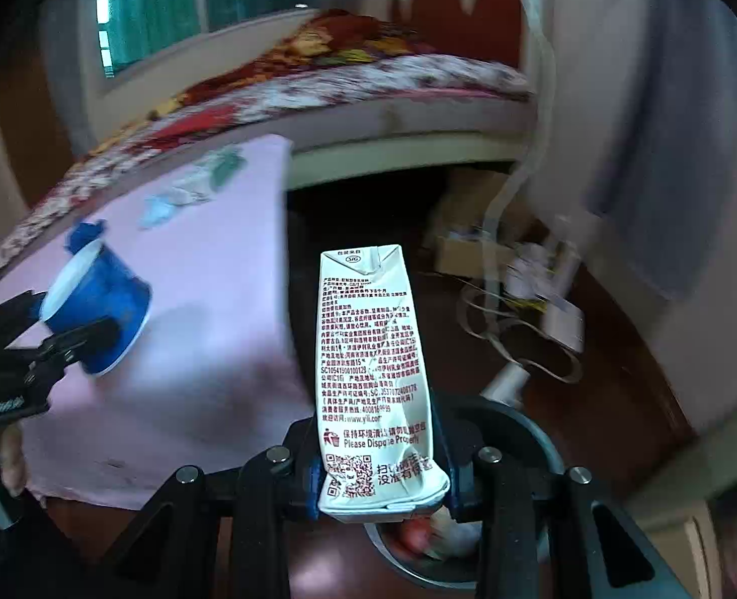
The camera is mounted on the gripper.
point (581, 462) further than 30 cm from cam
Yes
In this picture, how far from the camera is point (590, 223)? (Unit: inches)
~26.8 in
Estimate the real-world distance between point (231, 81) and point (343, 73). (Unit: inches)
~39.3 in
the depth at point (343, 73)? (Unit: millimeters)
~629 mm
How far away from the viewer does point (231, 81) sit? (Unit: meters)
~1.169 m
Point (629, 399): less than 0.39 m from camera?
No
